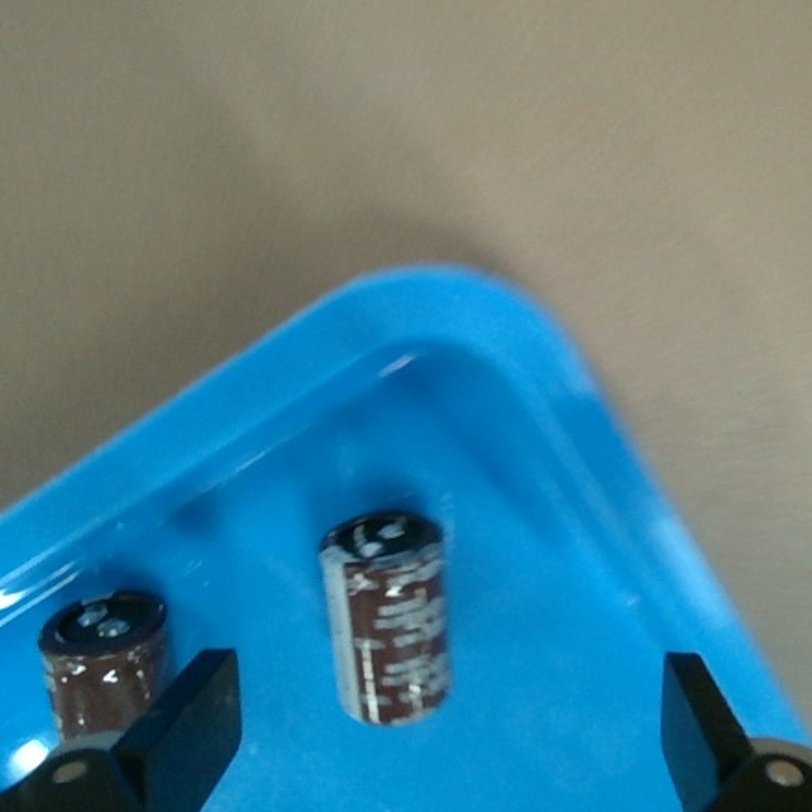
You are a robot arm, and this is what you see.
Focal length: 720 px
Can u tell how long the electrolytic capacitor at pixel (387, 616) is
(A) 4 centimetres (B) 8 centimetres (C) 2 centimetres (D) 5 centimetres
D
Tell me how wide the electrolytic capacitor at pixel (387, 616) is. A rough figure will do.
3 centimetres
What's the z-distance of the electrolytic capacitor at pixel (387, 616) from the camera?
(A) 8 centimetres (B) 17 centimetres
B
